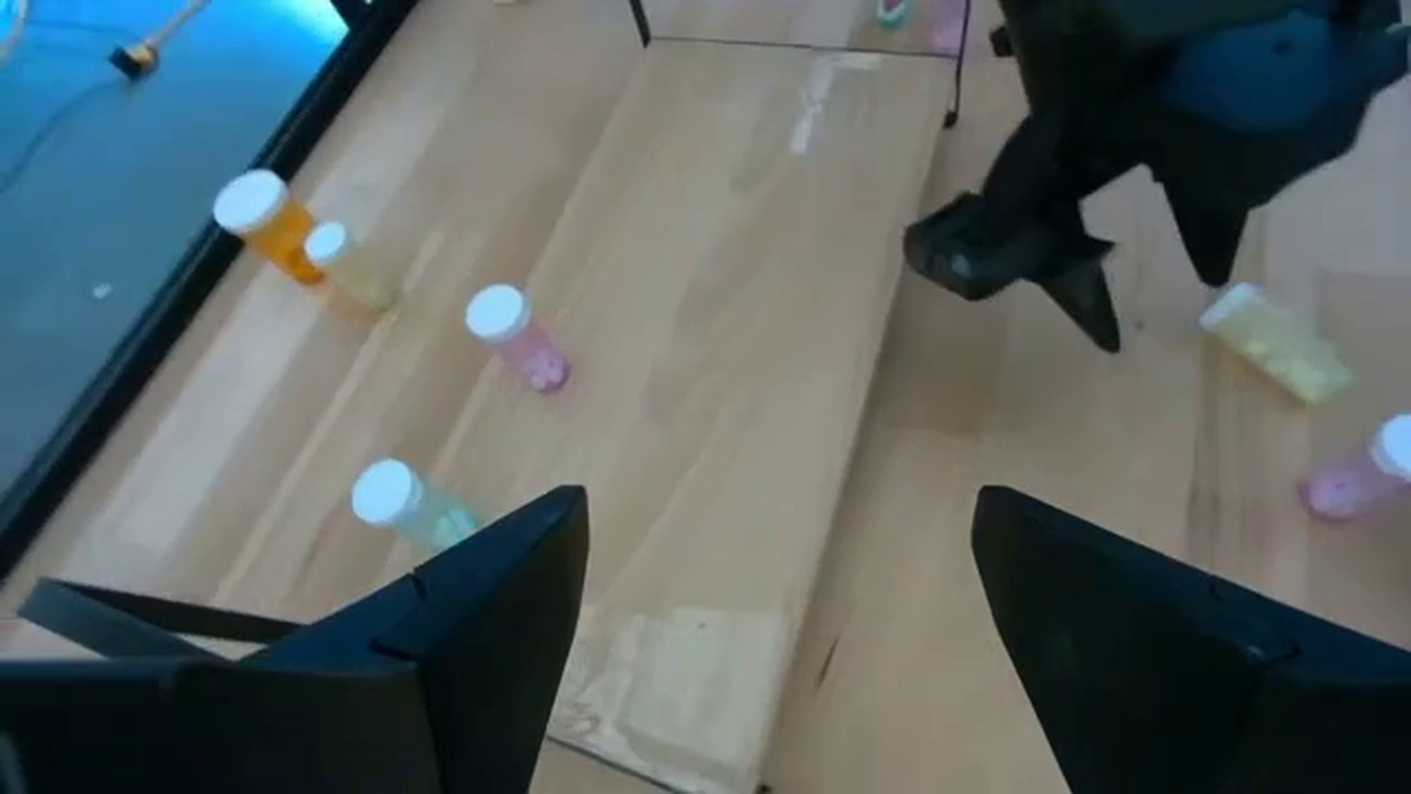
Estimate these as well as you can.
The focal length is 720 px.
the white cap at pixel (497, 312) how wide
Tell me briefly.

Probably around 0.026 m.

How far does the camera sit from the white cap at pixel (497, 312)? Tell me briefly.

Close to 0.314 m.

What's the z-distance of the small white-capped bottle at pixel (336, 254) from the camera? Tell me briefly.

About 0.418 m from the camera.

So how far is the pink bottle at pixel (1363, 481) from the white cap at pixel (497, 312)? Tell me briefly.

About 0.365 m, straight-line.

